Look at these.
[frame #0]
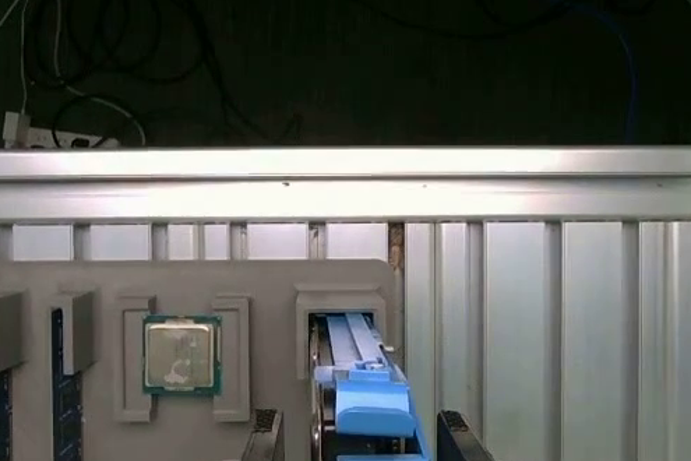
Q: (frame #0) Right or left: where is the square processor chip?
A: left
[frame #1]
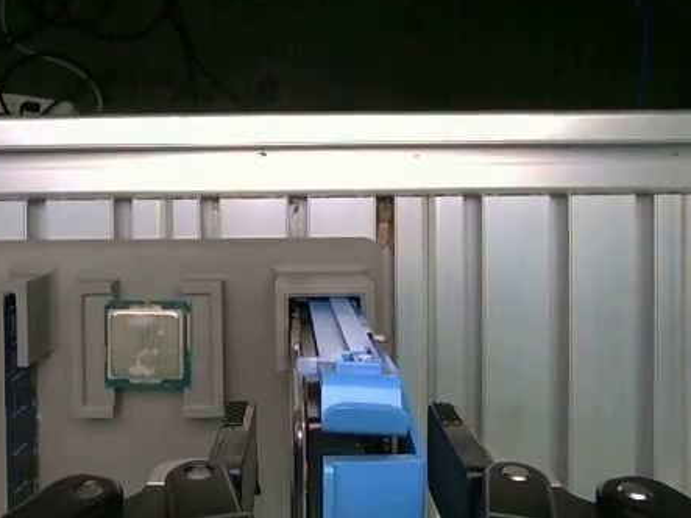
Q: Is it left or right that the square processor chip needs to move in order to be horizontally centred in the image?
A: right
